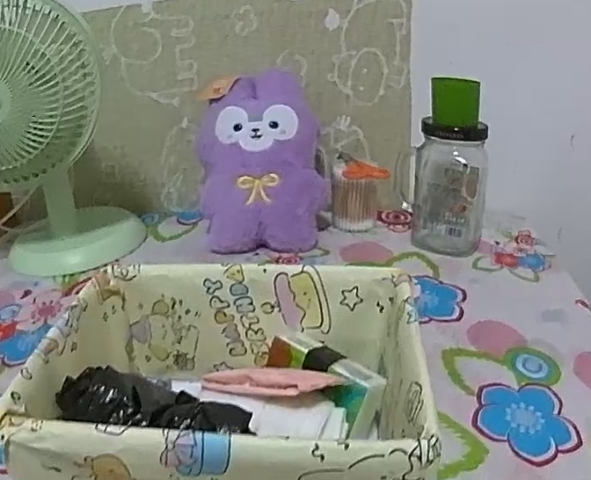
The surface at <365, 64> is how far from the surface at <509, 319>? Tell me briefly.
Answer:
About 13.9 inches apart.
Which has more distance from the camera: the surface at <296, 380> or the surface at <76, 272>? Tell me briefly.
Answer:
The more distant is the surface at <76, 272>.
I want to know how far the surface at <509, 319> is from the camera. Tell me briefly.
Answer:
Roughly 17.8 inches.
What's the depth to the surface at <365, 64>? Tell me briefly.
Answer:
That's 25.2 inches.
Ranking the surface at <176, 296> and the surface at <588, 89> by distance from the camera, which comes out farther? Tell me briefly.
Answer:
The surface at <588, 89> is farther.
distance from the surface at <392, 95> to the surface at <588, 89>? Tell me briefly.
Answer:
Best guess: 10.7 inches.
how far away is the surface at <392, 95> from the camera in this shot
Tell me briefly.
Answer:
The depth is 25.7 inches.
